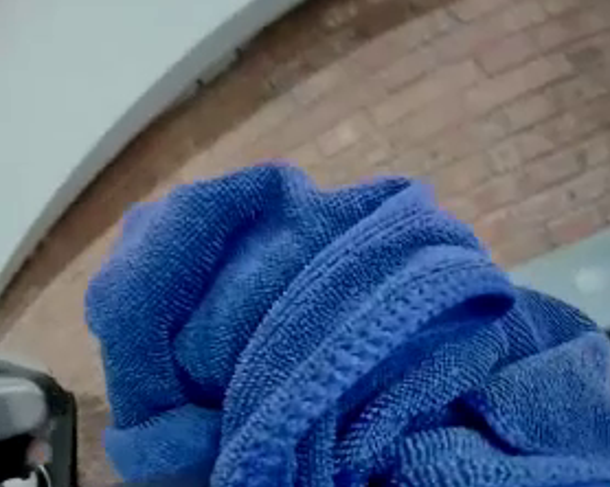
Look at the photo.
Of the two, the surface at 562,224 and the surface at 141,40, which is closest to the camera? Answer: the surface at 562,224
I wonder if the surface at 343,99 is further away from the camera than the surface at 510,194. Yes or no? Answer: yes
Give me the range from the camera to the surface at 606,47. In inches, please. Answer: ~17.8 inches
what is distance of the surface at 501,84 to the camera
In inches, please. Answer: ~21.6 inches
Please compute the straight-line distance between the surface at 343,99 and the surface at 510,194. In inches, please. Answer: ~15.3 inches
How far does the camera sit from the surface at 238,91 (inches)? Answer: ~29.5 inches
